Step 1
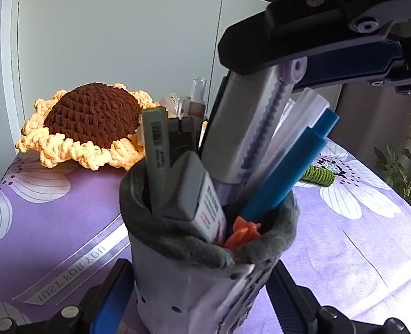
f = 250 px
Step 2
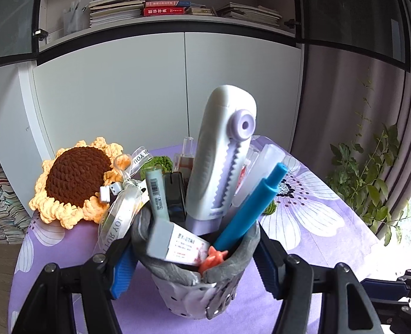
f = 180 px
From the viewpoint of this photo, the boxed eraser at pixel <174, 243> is 7 cm away.
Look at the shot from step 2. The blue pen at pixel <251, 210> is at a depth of 8 cm.
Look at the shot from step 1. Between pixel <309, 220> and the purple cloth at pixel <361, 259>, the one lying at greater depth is pixel <309, 220>.
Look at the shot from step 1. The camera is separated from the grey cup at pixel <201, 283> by 7 cm.
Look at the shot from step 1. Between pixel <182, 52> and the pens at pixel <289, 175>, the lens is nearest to the pens at pixel <289, 175>.
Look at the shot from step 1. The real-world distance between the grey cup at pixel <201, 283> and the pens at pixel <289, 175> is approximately 5 cm.
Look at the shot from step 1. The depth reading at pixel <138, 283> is 9 cm.
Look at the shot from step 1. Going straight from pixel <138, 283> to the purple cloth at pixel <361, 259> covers 21 cm.
